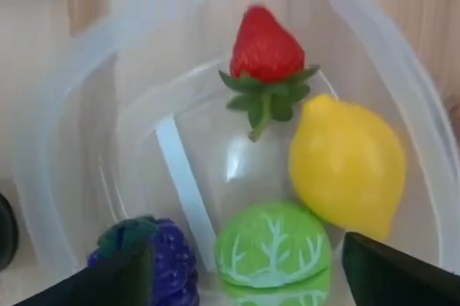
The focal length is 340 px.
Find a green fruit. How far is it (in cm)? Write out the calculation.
Pixel: (273, 243)
Edge pixels: (216, 253), (327, 237)
Span in pixels = sqrt((327 - 216)^2 + (253 - 237)^2) = 112 px
Actual span ≈ 4.5 cm
Depth = focal length * actual span / span in pixels = 340 * 4.5 / 112 = 13.7 cm
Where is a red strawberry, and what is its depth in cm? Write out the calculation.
Pixel: (269, 53)
Edge pixels: (237, 39), (303, 51)
Span in pixels = sqrt((303 - 237)^2 + (51 - 39)^2) = 67 px
Actual span ≈ 2.7 cm
Depth = focal length * actual span / span in pixels = 340 * 2.7 / 67 = 13.7 cm
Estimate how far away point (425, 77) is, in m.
0.149
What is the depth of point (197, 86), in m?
0.178
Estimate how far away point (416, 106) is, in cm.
15.1
